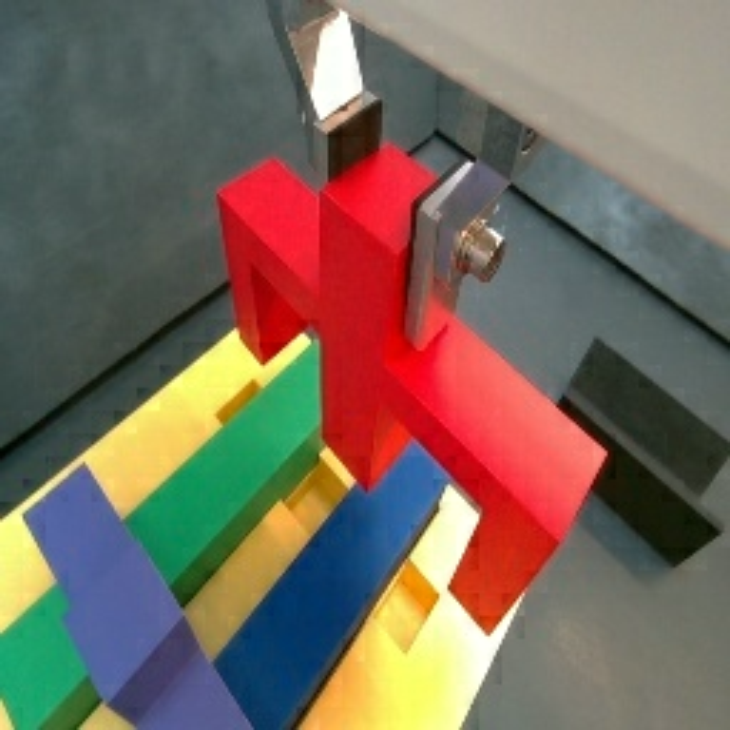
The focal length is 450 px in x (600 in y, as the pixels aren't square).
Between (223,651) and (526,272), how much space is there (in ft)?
1.347

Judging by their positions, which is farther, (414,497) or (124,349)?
(124,349)

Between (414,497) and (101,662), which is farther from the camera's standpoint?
(414,497)

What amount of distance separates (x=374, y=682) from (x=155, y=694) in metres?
0.104

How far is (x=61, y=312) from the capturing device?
13.04 inches

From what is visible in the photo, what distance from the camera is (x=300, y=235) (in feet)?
0.564

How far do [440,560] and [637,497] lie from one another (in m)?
0.176

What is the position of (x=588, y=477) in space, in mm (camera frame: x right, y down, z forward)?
(67, 24, 127)

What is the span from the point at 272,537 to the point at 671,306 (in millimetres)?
468

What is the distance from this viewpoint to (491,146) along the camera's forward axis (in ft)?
0.323

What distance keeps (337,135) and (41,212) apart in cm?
29.9

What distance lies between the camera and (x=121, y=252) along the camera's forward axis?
355 mm

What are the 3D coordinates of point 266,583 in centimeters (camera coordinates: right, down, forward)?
(-4.8, 8.7, 23.9)

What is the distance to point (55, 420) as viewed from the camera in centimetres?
33.2

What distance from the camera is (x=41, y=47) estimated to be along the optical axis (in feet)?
1.052

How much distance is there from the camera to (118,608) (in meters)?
0.157

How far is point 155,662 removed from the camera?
157mm

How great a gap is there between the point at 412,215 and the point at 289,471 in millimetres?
167

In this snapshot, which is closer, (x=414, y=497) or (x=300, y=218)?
(x=300, y=218)

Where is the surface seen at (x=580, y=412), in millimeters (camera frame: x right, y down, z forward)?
(168, 25, 333)

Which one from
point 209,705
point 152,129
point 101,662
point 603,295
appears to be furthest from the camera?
point 603,295

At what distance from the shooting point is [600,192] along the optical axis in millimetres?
509

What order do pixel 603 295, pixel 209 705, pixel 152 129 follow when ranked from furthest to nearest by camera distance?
pixel 603 295, pixel 152 129, pixel 209 705
